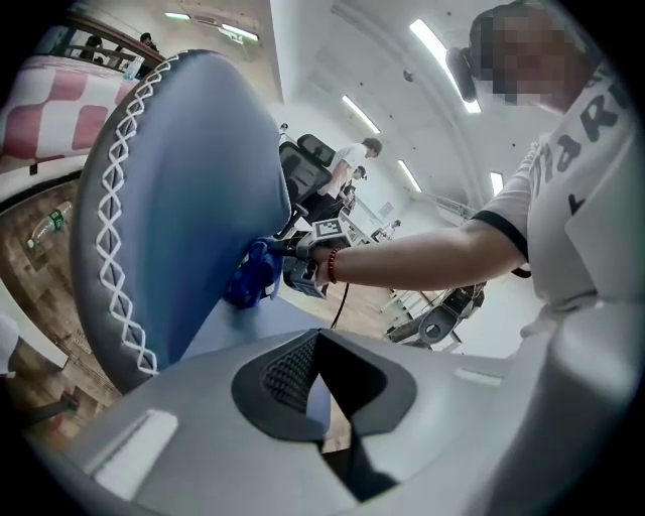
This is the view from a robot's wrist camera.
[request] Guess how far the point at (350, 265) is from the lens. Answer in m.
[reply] 0.263
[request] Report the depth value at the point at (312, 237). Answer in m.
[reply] 0.298
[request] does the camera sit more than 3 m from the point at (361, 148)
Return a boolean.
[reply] False
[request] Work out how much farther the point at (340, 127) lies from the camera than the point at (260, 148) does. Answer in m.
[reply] 3.523
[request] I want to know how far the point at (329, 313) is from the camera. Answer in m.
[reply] 1.475
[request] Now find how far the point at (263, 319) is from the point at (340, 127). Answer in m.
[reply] 5.286
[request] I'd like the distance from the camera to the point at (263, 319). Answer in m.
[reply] 0.417
